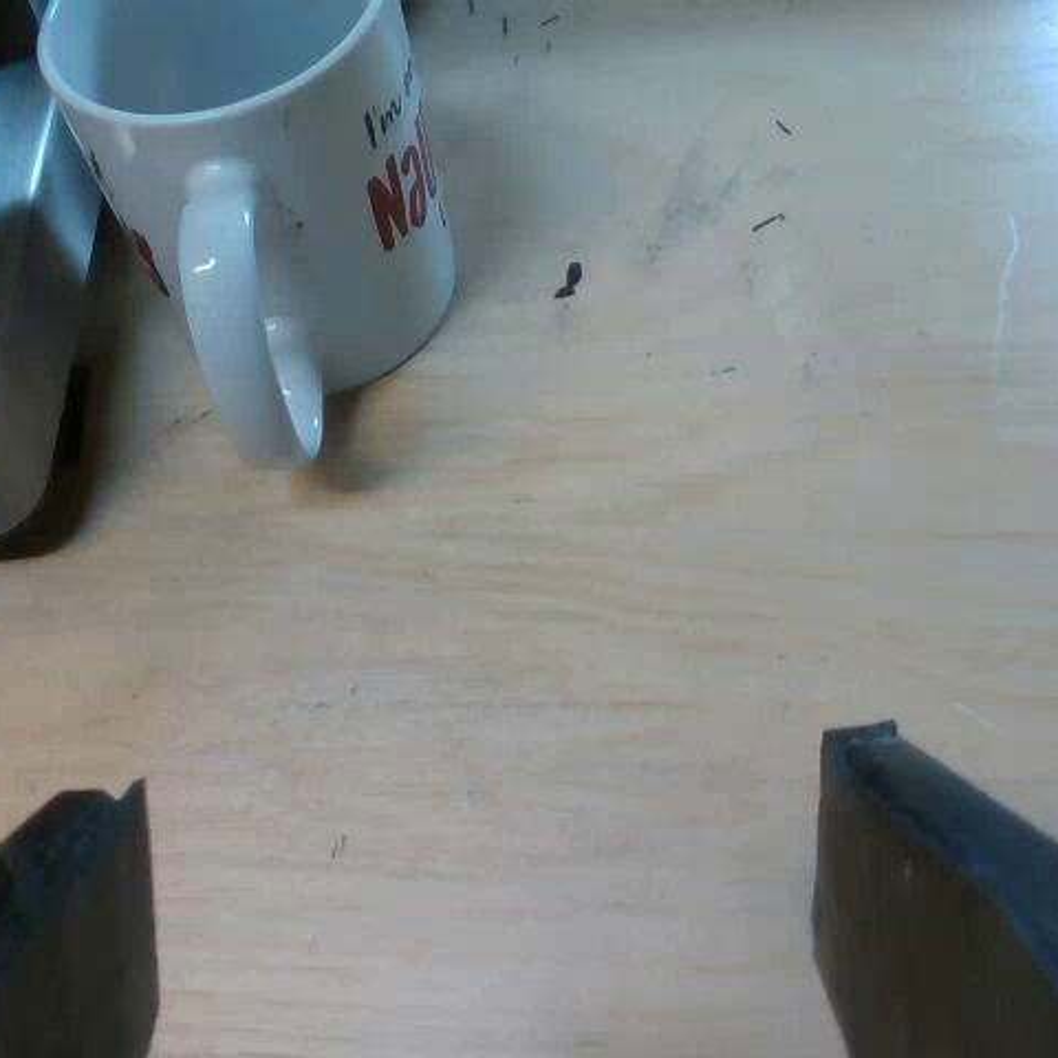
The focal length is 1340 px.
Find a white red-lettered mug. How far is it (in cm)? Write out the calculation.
Position in the image: (278, 199)
Edge pixels: (141, 250), (425, 108)
Size in the image = √((425 − 141)² + (250 − 108)²) = 318 px
Physical size ≈ 7.6 cm
Depth = focal length × physical size ÷ size in the image = 1340 × 7.6 ÷ 318 = 32.0 cm
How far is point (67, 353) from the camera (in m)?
0.352
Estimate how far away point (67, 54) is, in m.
0.308
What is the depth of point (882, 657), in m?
0.294
